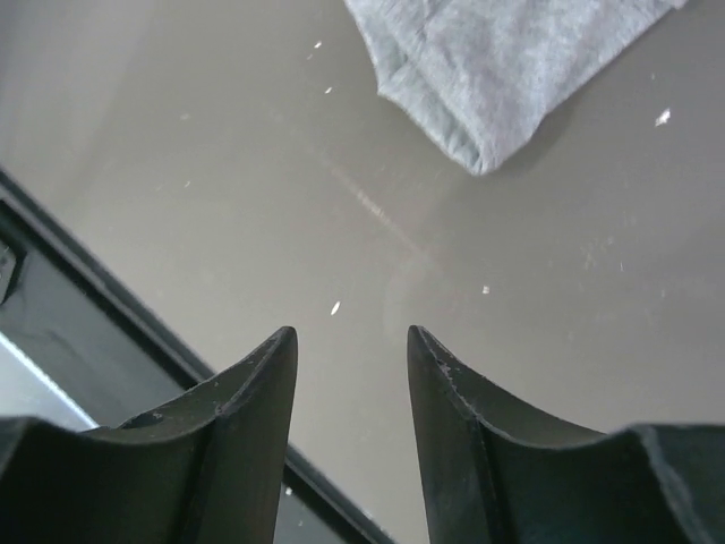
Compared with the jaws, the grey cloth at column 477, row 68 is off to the right.
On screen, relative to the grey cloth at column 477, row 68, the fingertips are lower.
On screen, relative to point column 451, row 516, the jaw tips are higher.
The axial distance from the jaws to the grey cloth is 11 cm.
